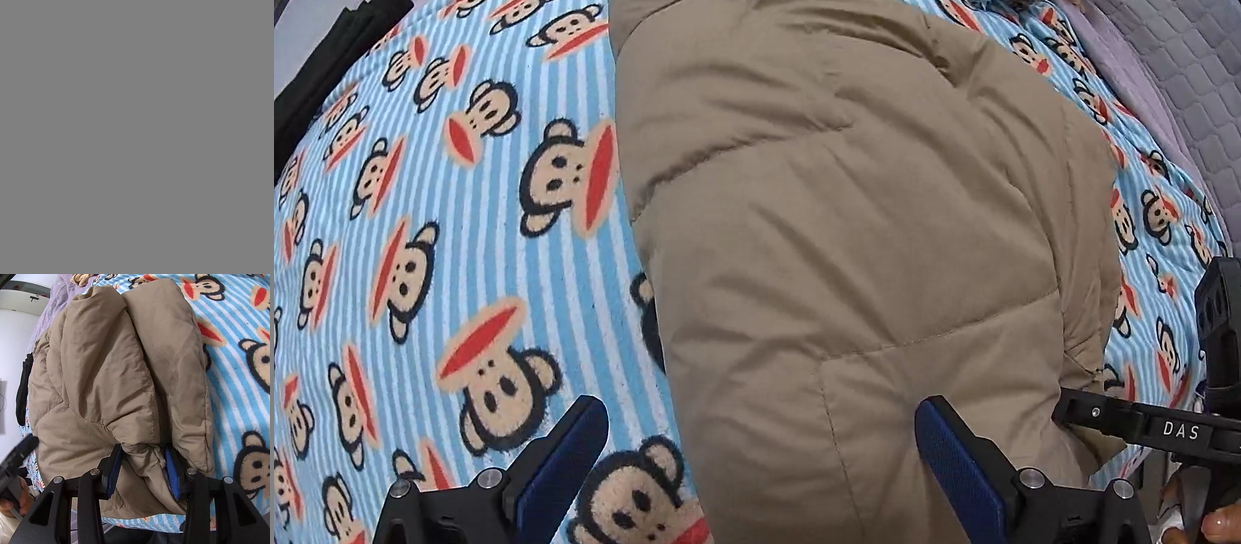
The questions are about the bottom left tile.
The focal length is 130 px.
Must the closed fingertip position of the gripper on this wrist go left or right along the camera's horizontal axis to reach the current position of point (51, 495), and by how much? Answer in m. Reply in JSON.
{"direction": "left", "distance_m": 0.065}

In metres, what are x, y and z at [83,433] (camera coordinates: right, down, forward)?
(-0.054, 0.025, 0.125)

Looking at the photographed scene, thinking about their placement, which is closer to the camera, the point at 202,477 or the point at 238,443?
the point at 202,477

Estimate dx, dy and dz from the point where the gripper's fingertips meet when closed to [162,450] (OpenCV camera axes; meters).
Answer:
(0.015, -0.007, -0.021)

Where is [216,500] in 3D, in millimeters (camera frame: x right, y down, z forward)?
(53, 61, 55)

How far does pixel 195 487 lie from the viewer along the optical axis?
0.058 metres

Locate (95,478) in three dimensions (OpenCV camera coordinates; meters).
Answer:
(-0.026, 0.044, 0.071)

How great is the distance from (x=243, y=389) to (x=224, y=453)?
0.064 meters

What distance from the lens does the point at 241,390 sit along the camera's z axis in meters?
0.086

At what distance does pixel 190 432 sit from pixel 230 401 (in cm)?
5.5

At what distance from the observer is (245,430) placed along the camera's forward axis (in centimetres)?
8.1

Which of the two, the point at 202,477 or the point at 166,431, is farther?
the point at 166,431

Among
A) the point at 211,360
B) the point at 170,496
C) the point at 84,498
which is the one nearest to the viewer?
the point at 84,498

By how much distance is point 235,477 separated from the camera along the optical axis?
0.263ft

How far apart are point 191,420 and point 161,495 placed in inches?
2.66

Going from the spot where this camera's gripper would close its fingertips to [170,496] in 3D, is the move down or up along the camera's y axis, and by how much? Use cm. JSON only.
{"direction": "down", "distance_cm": 2.7}

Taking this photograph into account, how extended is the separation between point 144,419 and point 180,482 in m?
0.051

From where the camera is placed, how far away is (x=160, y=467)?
0.314ft

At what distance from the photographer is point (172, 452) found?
95 mm

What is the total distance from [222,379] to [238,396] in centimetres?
2.3

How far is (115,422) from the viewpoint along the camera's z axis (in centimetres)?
10.5

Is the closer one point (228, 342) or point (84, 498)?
point (84, 498)

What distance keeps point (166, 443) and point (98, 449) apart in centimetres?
7.0

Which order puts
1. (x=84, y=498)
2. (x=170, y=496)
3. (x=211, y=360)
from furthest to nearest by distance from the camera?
(x=211, y=360) → (x=170, y=496) → (x=84, y=498)

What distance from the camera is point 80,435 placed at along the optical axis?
12.6 cm

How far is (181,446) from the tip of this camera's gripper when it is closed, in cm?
4.9

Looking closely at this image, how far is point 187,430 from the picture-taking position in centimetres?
8.3
